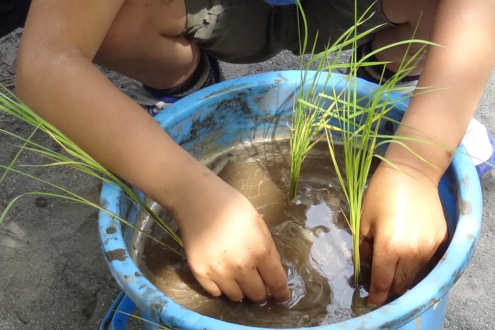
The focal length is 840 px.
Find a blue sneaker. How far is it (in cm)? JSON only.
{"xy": [482, 152], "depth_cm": 101.9}
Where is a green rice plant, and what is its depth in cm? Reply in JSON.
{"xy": [364, 133], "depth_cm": 75.1}
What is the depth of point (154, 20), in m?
0.897
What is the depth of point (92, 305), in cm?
93.6
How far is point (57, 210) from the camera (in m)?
1.033
